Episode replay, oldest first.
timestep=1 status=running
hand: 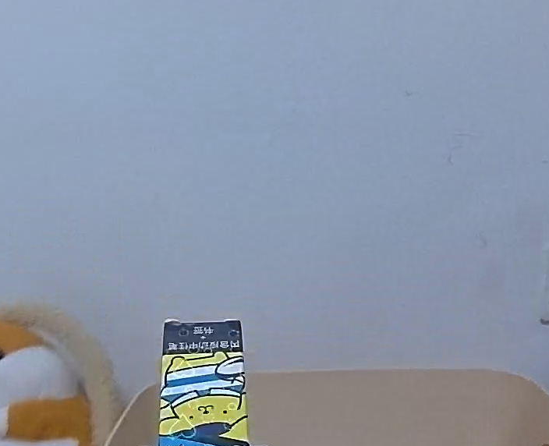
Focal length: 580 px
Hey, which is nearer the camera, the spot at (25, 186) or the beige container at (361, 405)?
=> the beige container at (361, 405)
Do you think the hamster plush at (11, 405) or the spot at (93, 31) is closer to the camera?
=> the hamster plush at (11, 405)
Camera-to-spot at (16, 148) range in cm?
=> approx. 48 cm
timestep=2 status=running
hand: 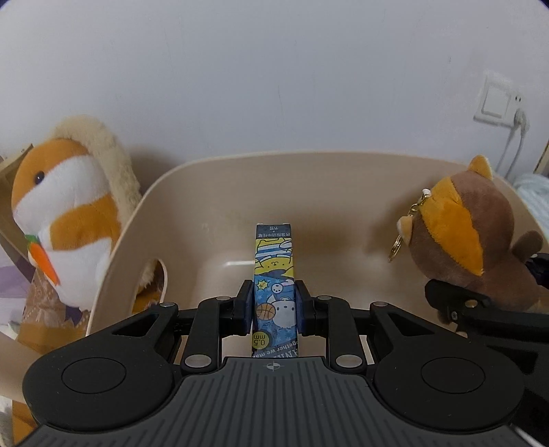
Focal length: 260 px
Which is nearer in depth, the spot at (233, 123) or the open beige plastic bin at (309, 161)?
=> the open beige plastic bin at (309, 161)
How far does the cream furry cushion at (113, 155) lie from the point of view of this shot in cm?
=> approx. 15 cm
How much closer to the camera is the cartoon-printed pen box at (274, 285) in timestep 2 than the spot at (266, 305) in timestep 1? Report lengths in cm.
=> 42 cm
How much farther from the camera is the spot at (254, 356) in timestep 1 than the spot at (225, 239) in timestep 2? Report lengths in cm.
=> 34 cm
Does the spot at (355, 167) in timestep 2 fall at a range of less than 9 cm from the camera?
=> no
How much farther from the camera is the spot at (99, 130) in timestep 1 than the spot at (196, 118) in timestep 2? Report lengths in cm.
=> 23 cm
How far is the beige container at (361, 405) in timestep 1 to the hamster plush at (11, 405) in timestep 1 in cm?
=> approx. 25 cm
